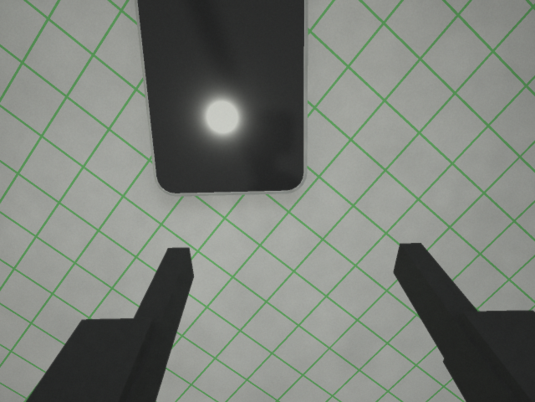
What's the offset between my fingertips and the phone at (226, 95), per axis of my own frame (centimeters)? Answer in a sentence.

I'd say 2.9 cm to the left, 5.0 cm up and 5.9 cm forward.

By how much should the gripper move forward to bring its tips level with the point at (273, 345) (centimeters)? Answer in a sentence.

It's 3.2 cm.

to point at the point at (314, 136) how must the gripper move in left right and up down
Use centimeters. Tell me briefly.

1.5 cm to the right and 3.0 cm up, roughly.

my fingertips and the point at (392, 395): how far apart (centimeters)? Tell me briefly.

approx 14.6 cm

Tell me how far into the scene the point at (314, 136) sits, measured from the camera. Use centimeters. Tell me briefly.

Roughly 15.0 cm.

